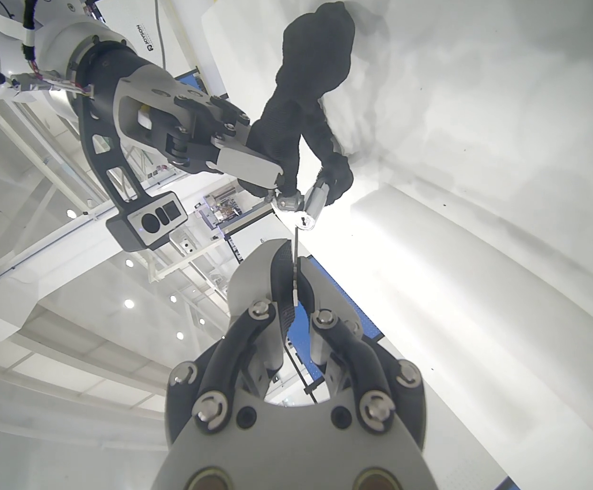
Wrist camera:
**Question:** Which one is farther, camera-wise: the point at (x=420, y=362) or the point at (x=333, y=318)?
**Answer:** the point at (x=420, y=362)

**Question:** How much deeper does the point at (x=156, y=276) sit in the image than the point at (x=375, y=13)?
**Answer:** approximately 182.5 inches

**Question:** Estimate the distance from the camera to the point at (x=437, y=134).
**Answer:** approximately 6.6 inches

**Question:** How far away does the point at (x=136, y=348) sit from the point where this was shot?
**Answer:** approximately 178.0 inches

**Question:** Is the point at (x=67, y=168) less than 80 inches from the camera? (yes/no)
**Answer:** no

